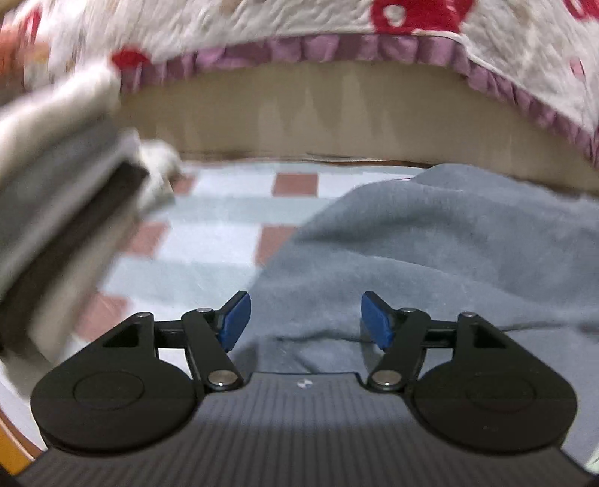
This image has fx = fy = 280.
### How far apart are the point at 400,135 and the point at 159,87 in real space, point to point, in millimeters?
Approximately 442 millimeters.

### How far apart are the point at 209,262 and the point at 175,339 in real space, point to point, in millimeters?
Approximately 218 millimeters.

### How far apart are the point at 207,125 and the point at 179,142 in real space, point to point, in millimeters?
Approximately 75 millimeters.

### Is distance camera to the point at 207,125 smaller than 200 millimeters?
Nope.

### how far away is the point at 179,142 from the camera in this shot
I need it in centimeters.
Approximately 48.5 centimeters.

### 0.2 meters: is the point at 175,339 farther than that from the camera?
Nope.

